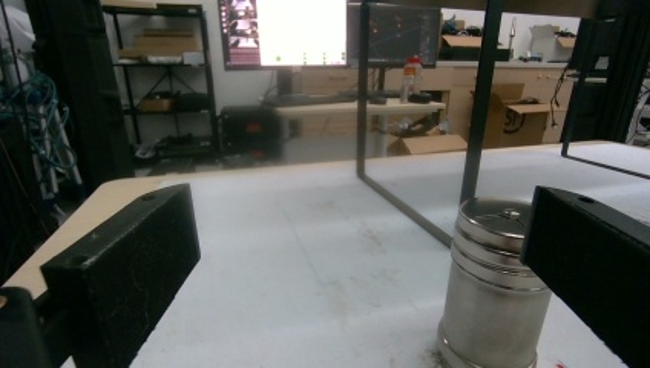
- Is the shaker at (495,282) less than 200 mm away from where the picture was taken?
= Yes
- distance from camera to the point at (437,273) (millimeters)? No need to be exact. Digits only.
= 234
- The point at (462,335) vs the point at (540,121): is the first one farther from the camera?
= No
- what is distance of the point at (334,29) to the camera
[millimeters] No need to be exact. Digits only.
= 1625
